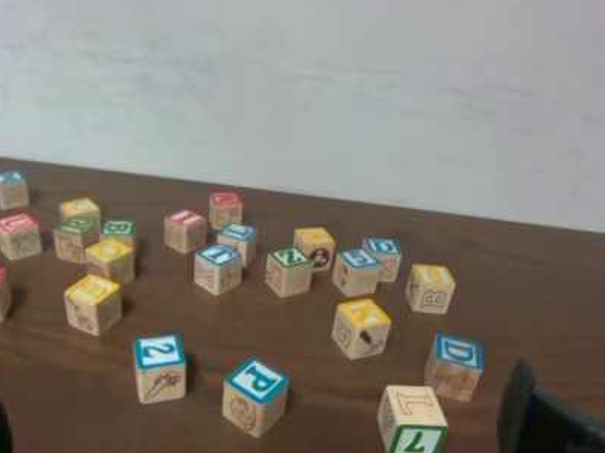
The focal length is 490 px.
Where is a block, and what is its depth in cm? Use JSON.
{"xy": [258, 384], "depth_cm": 29.3}
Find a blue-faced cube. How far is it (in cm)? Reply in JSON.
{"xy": [455, 360], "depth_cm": 32.6}
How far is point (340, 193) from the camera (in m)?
0.61
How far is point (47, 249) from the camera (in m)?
0.46
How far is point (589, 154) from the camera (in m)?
0.55
